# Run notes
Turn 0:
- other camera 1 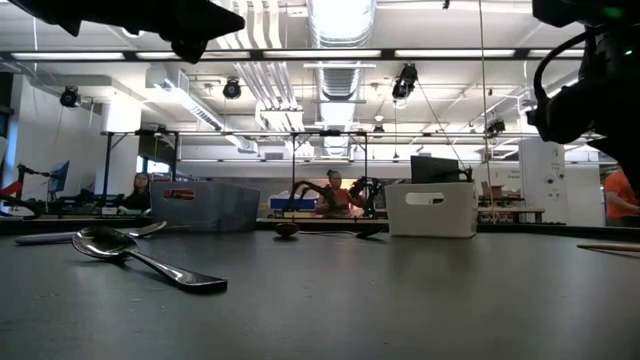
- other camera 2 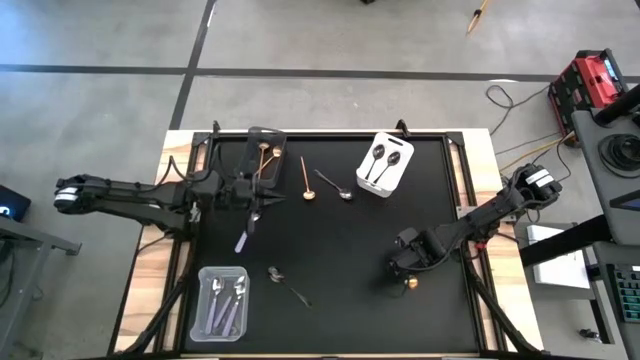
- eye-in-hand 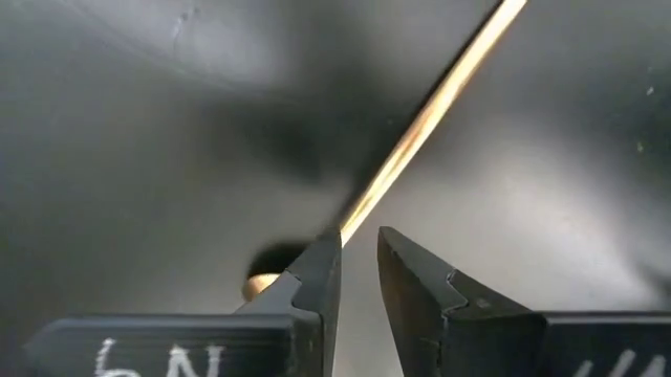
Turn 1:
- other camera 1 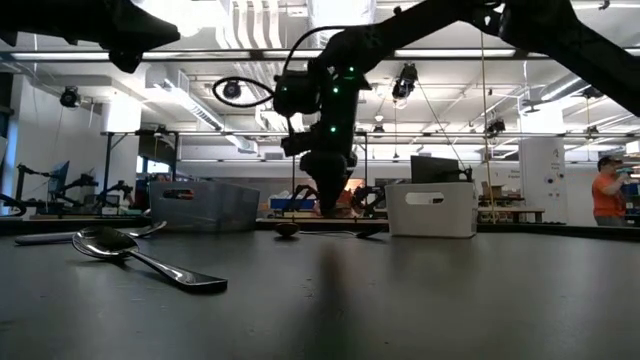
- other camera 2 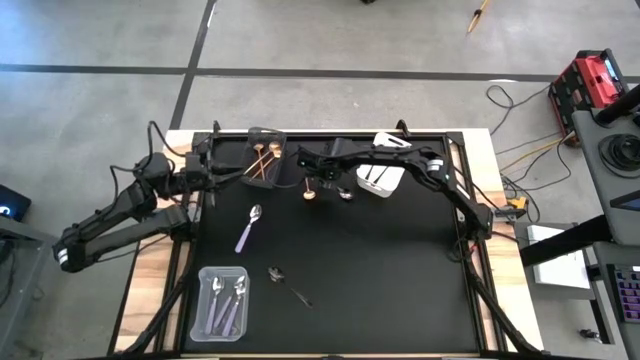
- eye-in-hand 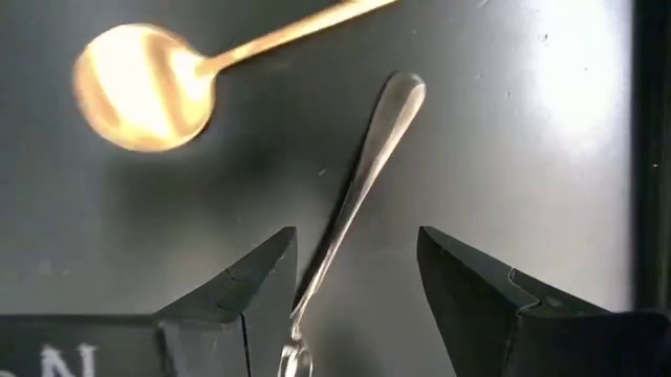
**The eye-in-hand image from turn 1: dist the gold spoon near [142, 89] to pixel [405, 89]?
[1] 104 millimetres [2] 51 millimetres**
1

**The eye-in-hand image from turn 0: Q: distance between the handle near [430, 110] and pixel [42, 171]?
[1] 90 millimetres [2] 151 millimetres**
2

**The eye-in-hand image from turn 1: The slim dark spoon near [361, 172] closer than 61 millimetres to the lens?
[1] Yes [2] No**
2

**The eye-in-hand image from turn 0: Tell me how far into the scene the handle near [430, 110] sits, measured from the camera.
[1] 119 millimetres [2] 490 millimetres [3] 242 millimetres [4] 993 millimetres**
1

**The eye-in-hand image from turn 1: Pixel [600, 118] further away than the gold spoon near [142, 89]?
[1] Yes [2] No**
1

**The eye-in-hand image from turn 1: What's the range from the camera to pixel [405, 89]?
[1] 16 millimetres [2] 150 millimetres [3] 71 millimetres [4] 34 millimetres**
2

